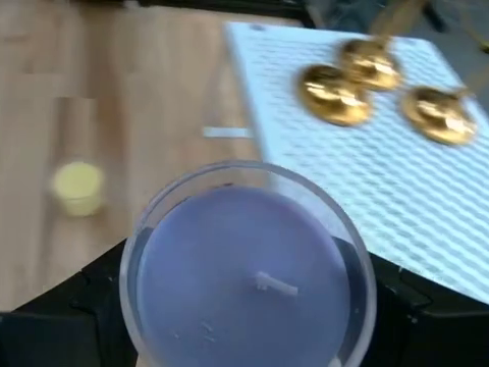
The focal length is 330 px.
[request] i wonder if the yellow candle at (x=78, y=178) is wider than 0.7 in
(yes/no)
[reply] Yes
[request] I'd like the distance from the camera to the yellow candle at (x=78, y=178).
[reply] 12.5 in
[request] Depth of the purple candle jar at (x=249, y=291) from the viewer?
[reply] 2.8 in
